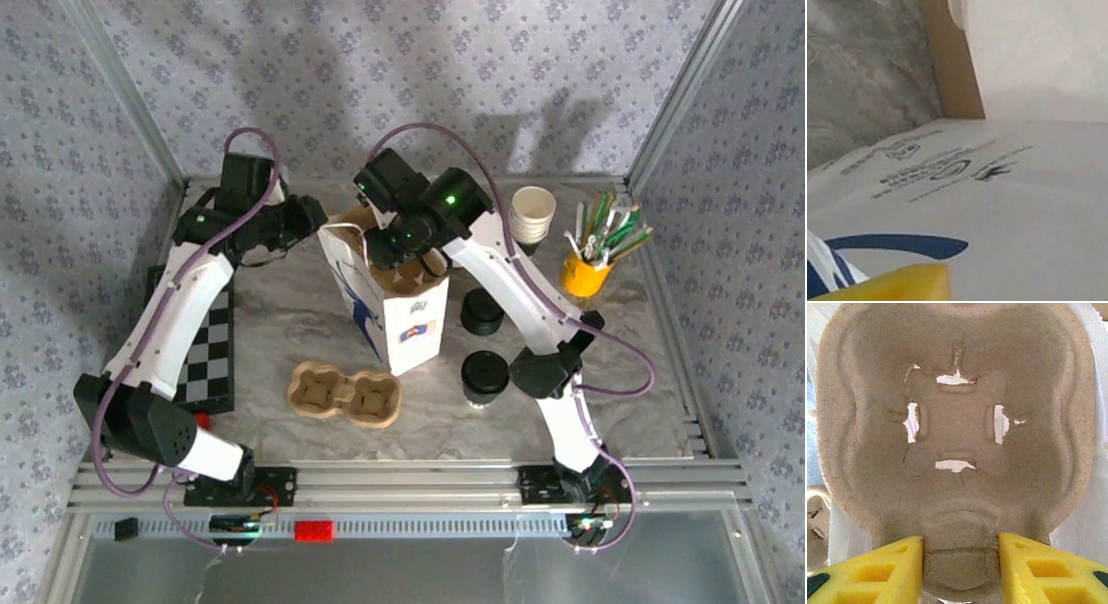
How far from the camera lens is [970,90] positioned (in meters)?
0.37

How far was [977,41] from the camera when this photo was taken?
0.38m

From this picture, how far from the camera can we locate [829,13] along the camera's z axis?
366 millimetres

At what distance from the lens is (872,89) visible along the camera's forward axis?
0.38 metres

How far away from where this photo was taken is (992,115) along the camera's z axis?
383 millimetres

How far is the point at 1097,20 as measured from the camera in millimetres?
429

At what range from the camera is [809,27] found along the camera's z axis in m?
0.36

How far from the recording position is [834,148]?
36.9 cm
